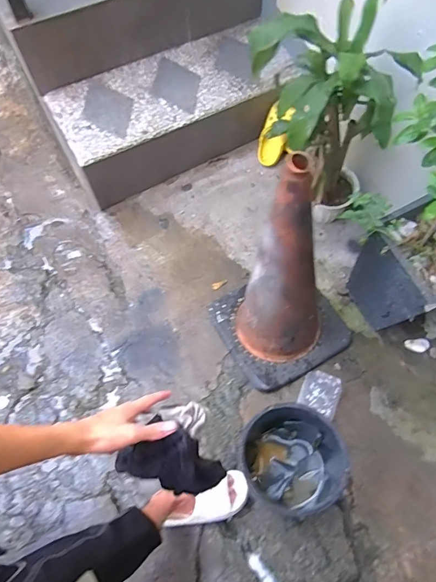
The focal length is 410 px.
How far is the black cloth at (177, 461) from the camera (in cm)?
65.1
